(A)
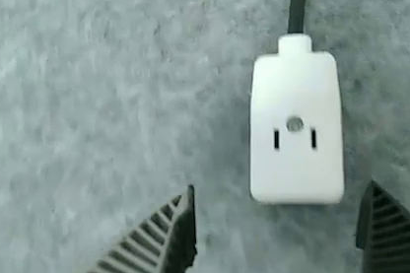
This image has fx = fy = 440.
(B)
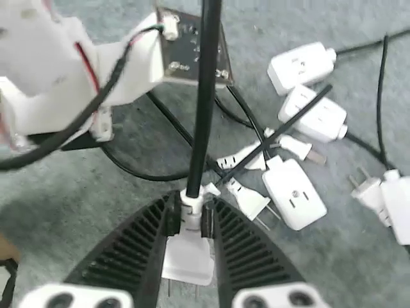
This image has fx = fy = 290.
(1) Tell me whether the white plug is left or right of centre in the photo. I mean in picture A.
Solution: right
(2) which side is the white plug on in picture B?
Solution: right
